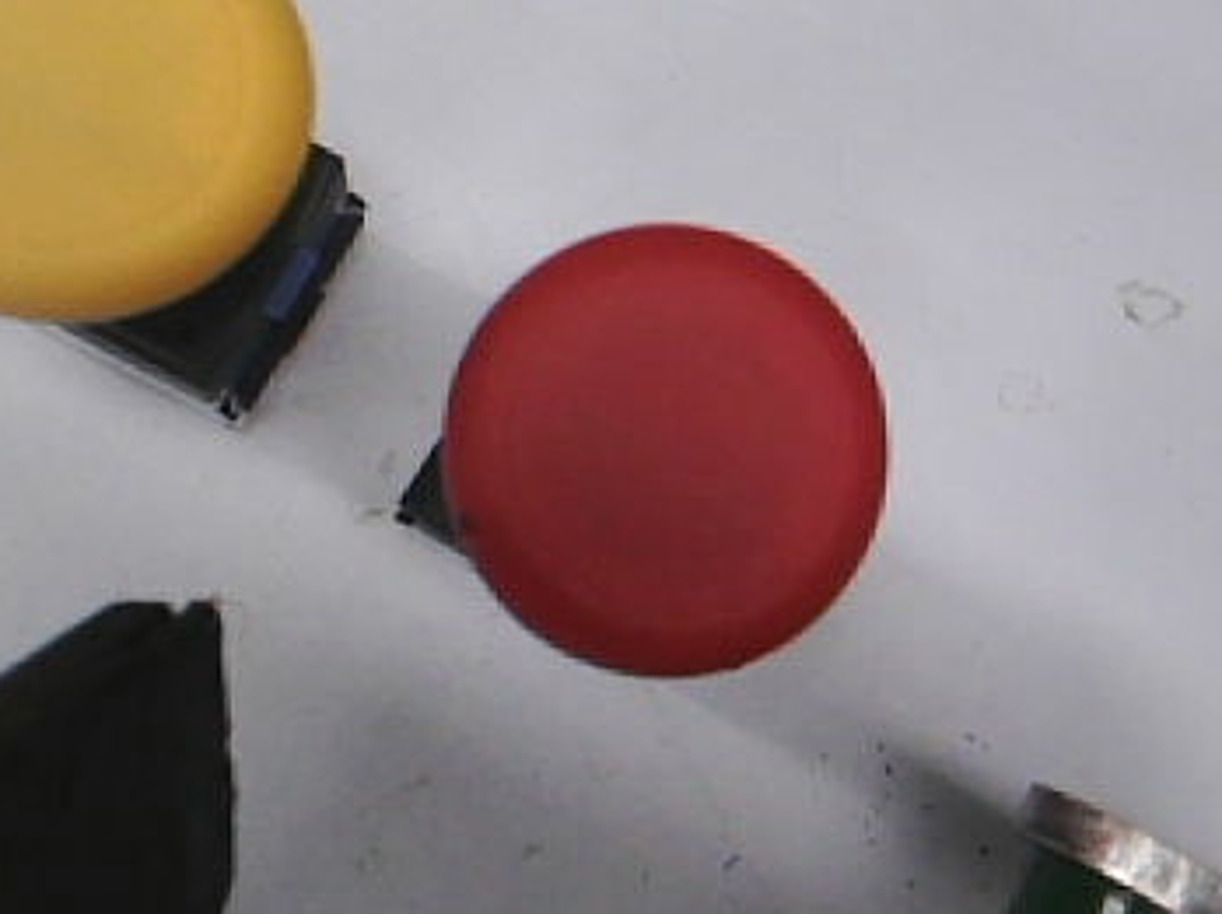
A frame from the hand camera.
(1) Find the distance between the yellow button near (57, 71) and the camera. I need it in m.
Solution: 0.138 meters
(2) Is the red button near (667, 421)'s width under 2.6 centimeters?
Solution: no
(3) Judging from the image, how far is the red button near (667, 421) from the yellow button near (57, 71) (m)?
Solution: 0.056 meters
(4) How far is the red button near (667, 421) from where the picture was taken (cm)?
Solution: 14.5 centimeters
